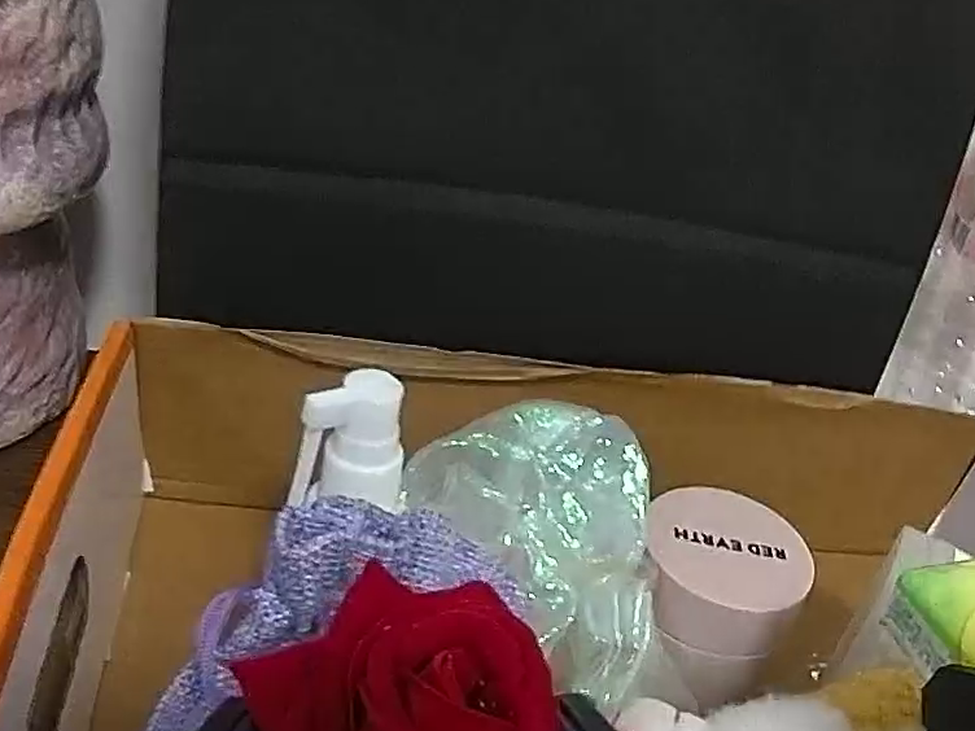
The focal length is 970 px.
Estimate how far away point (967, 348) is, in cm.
40.5
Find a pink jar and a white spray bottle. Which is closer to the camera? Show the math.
Pink jar: at (729, 577), depth ≈ 26.4 cm
White spray bottle: at (353, 421), depth ≈ 23.1 cm
Compare the depths: 23.1 < 26.4
Closer to the camera: white spray bottle
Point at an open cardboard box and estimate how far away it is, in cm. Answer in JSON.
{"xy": [677, 415], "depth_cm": 32.0}
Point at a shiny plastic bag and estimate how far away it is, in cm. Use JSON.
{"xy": [547, 493], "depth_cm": 23.8}
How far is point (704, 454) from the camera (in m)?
0.330
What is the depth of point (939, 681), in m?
0.182
